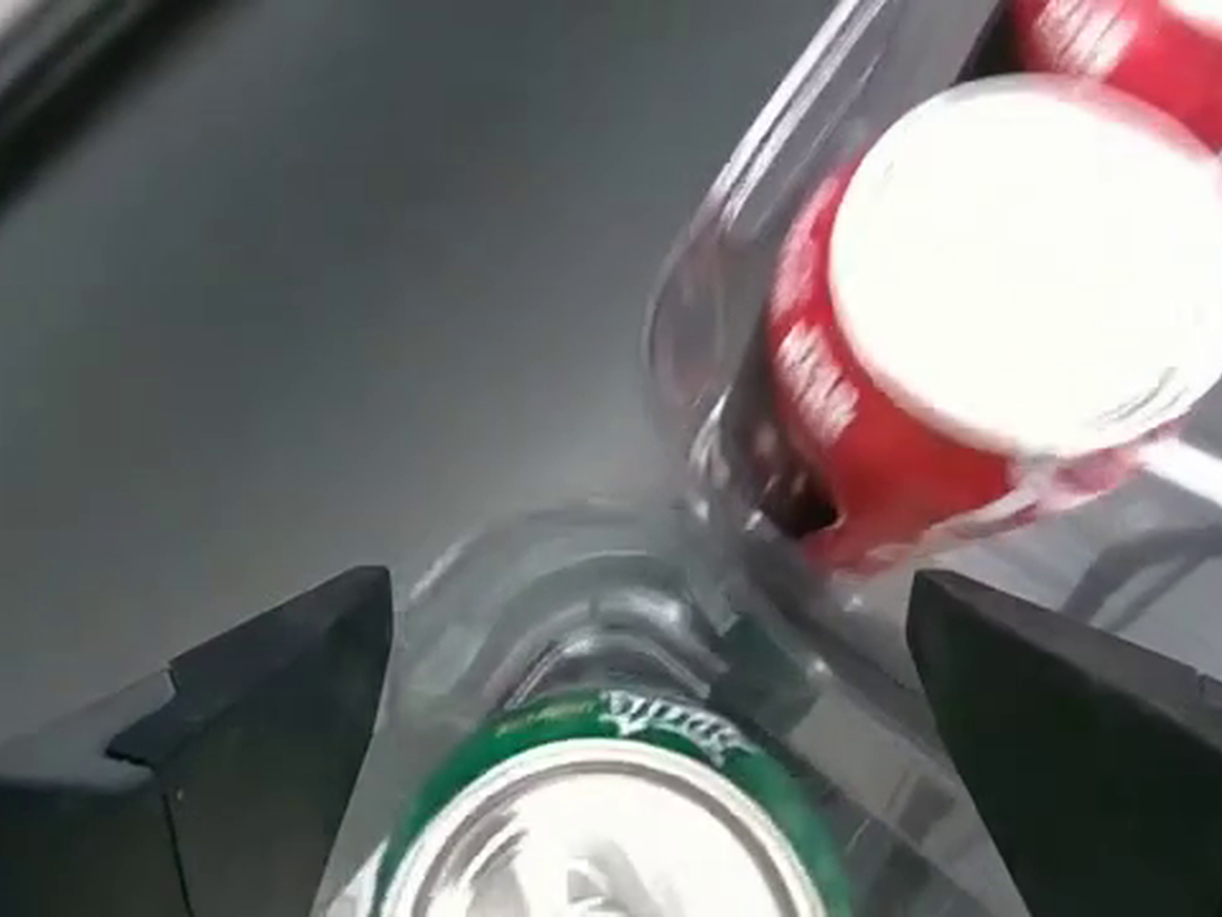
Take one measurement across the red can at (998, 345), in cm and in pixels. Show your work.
Actual size ≈ 6.0 cm
Opposite edges: (825, 182), (1131, 470)
Size in the image = √((1131 - 825)² + (470 - 182)²) = 420 px
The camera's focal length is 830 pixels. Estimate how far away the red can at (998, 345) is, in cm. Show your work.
Distance from the camera = focal length · actual size / size in the image = 830 · 6.0 / 420 = 11.9 cm
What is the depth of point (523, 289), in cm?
25.8
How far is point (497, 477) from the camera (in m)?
0.244
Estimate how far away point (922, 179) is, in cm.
11.7
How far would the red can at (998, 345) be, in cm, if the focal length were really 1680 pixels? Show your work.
Distance from the camera = focal length · actual size / size in the image = 1680 · 6.0 / 420 = 24.0 cm
